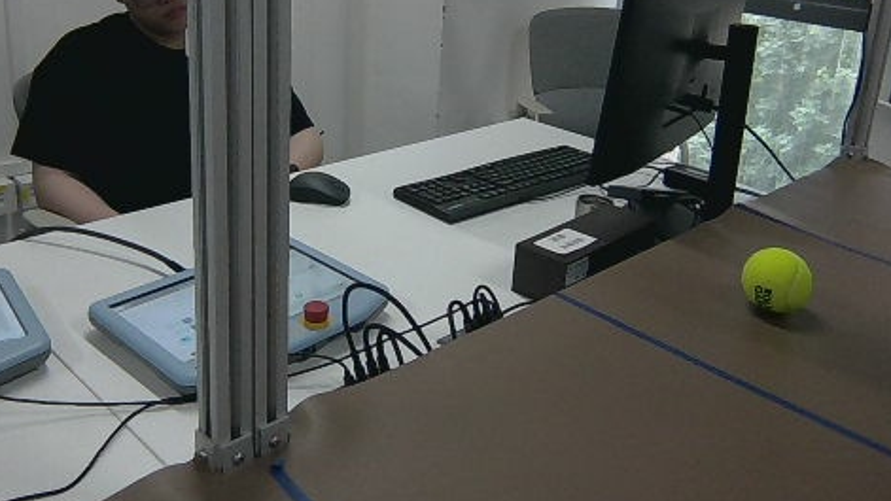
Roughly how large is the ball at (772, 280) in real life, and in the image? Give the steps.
True size ≈ 6.9 cm
Endpoints: (742, 280), (812, 280)
Size in pixels = 812 − 742 = 70 px
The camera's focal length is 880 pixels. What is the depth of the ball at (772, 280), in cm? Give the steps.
Distance = focal length × true size / size in pixels = 880 × 6.9 / 70 = 86.7 cm
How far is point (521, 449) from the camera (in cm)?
69.0
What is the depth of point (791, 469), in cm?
68.3
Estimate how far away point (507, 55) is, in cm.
276.3
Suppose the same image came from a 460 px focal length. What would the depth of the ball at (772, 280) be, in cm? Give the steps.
Distance = focal length × true size / size in pixels = 460 × 6.9 / 70 = 45.3 cm
